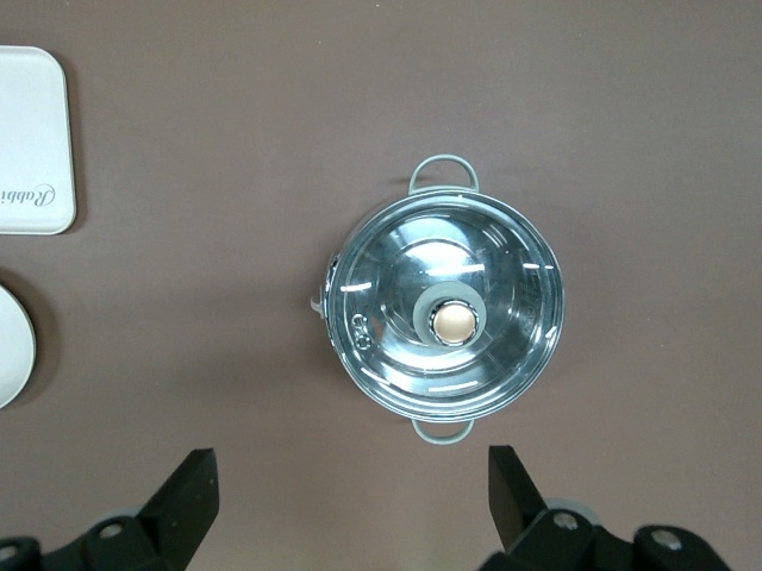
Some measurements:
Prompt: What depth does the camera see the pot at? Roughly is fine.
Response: approximately 42 centimetres

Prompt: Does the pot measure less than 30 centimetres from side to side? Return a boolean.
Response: true

